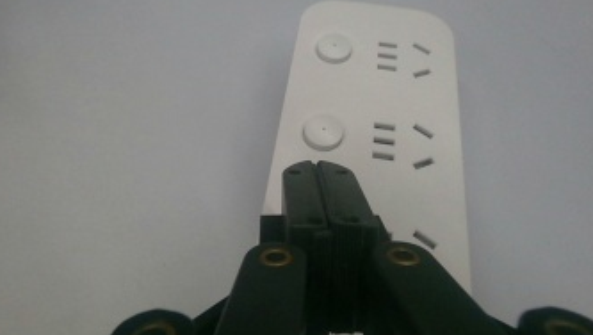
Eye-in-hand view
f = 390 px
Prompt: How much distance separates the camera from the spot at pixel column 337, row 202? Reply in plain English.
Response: The estimated depth of the spot at pixel column 337, row 202 from the camera is 3.3 inches.

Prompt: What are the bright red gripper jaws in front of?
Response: The gripper jaws are black, not bright red, and they are in front of a white power strip.

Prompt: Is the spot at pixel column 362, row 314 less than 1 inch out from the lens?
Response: No

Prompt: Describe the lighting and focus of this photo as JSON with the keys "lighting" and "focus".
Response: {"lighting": "dim", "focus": "slightly soft"}

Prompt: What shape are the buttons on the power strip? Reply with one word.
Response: Round

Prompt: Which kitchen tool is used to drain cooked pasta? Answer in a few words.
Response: A colander

